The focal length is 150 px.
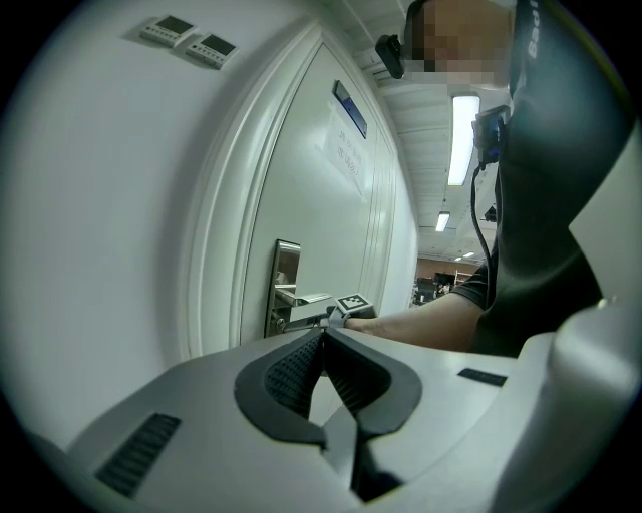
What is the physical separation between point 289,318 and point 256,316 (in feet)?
0.307

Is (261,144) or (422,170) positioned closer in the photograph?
(261,144)

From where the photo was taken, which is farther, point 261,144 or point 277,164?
point 277,164

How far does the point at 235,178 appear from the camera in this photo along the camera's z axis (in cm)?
21.9

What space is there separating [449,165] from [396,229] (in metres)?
0.950

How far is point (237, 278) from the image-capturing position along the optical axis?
0.261m

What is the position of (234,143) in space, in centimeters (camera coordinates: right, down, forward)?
(-14.6, -18.8, 19.9)

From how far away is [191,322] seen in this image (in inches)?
7.01

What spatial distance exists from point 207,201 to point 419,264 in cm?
529.4

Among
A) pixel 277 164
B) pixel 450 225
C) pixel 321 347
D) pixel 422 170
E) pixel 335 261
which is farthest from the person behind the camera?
pixel 450 225

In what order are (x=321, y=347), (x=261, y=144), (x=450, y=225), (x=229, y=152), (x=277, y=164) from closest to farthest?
(x=321, y=347)
(x=229, y=152)
(x=261, y=144)
(x=277, y=164)
(x=450, y=225)

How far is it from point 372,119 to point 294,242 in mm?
955

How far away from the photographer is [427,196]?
2494 millimetres

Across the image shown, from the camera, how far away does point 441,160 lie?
58.96 inches

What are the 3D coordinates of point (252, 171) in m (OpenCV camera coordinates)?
(-0.130, -0.158, 0.250)

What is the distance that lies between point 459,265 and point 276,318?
18.851 ft

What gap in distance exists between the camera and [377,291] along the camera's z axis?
102.6 centimetres

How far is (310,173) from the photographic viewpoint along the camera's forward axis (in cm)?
38.7

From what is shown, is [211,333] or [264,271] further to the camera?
[264,271]

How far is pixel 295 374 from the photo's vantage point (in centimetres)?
7.5

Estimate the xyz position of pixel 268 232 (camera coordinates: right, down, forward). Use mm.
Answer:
(-114, -49, 312)

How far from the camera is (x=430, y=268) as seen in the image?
4.153 metres

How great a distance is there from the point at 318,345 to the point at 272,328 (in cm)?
28.6
